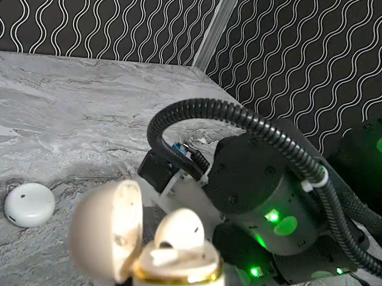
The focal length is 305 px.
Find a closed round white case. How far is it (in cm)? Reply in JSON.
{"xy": [30, 205], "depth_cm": 32.2}
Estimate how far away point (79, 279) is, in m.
0.303
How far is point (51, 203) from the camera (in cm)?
33.7
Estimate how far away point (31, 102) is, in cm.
49.2
